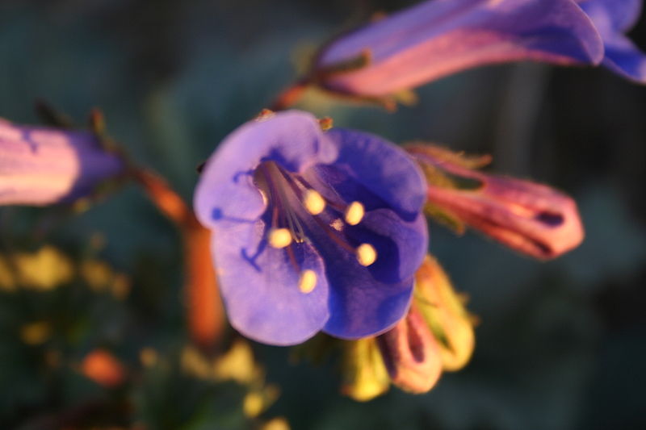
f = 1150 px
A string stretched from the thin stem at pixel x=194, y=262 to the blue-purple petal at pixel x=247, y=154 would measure 2.9 centimetres.
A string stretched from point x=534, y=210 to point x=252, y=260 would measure 2.1 centimetres.
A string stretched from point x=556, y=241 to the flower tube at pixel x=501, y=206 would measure 0.5 centimetres.
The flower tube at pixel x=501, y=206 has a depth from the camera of 8.3 centimetres.
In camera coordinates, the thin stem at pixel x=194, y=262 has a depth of 10.0 centimetres.
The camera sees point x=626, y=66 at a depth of 8.7 centimetres.
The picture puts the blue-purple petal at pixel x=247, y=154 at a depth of 7.2 centimetres.
